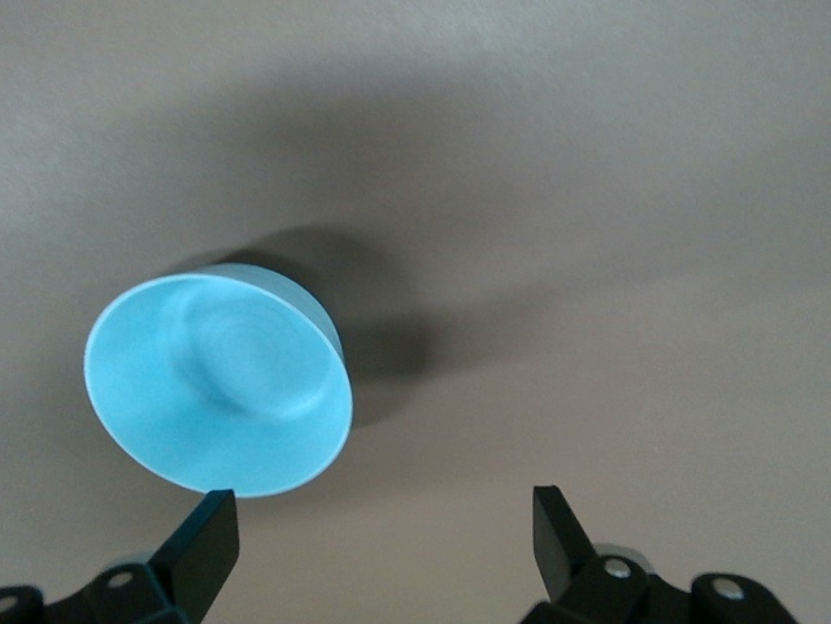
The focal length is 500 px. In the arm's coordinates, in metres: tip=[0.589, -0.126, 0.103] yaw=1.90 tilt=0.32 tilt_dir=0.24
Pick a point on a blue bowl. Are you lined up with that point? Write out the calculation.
Blue bowl: at (214, 382)
Where the gripper would land: (402, 334)
Offset right in the picture ≈ -0.106 m
Offset up in the picture ≈ -0.028 m
Picture right, in the arm's axes = (cos(yaw), sin(yaw)) = (cos(1.90), sin(1.90)) = (-0.323, 0.946)
Picture up, in the arm's axes = (-sin(yaw), cos(yaw)) = (-0.946, -0.323)
Move = offset right * picture right + offset up * picture up = -0.106 * (-0.323, 0.946) + (-0.028) * (-0.946, -0.323) = (0.061, -0.091) m
New position = tip + move = (0.589, -0.126) + (0.061, -0.091) = (0.650, -0.217) m
Distance to move = sqrt(0.061^2 + (-0.091)^2) = 0.110 m
Lined up (within 0.02 m)? 0.110 >= 0.02, so no
